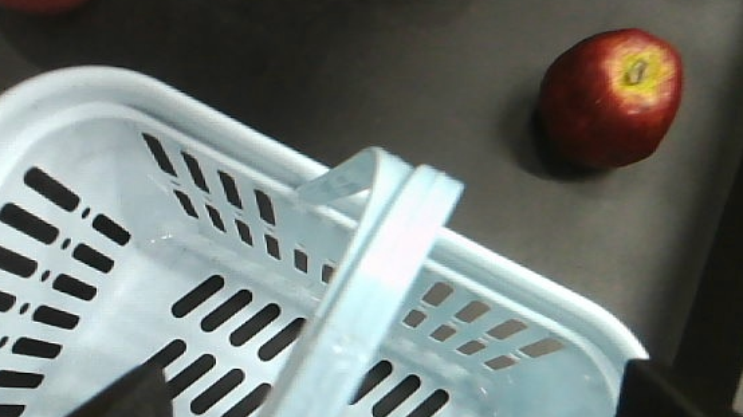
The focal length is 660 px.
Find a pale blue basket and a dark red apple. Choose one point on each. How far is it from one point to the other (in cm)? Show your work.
Pale blue basket: at (105, 122), depth ≈ 26.0 cm
Dark red apple: at (612, 95), depth ≈ 34.8 cm
Offset across the image ≈ 22.9 cm
Depth offset = 34.8 - 26.0 = 8.8 cm
Straight-line distance = √(offset across the image² + depth offset²) = √(22.9² + 8.8²) = 24.5 cm
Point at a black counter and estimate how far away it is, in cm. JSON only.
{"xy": [427, 55], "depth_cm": 43.1}
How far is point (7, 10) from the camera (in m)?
0.412
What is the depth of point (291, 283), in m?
0.381
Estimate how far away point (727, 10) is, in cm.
45.1
